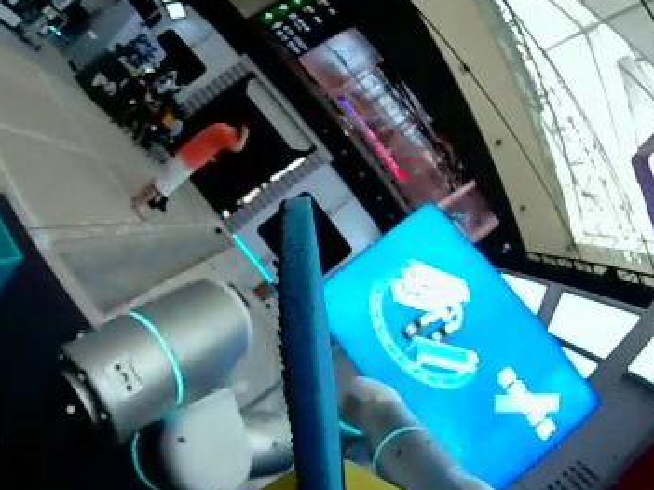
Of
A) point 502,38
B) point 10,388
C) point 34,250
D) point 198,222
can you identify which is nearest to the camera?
point 10,388

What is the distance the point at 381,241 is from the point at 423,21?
5860 mm

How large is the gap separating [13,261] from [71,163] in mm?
3684

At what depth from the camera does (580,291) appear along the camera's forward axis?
332.7cm

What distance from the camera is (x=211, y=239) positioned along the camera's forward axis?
22.838 feet

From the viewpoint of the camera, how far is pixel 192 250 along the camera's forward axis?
5.65 meters

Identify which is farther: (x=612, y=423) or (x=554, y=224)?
(x=554, y=224)

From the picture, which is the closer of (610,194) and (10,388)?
(10,388)

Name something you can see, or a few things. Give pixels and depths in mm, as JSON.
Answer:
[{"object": "insole", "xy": [308, 377], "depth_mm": 69}]

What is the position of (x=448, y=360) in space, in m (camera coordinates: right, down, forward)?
(0.438, 0.407, 1.329)

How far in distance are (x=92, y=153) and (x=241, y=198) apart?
3839mm

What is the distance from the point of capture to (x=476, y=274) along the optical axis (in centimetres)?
140.4

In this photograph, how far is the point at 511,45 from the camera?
17.559 ft

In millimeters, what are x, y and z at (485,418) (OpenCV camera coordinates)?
(565, 597, 1217)

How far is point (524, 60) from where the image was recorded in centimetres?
525.5

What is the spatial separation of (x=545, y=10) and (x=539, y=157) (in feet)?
8.26

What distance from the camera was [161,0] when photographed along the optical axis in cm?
594.0

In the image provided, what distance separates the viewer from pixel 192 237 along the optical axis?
19.830 feet
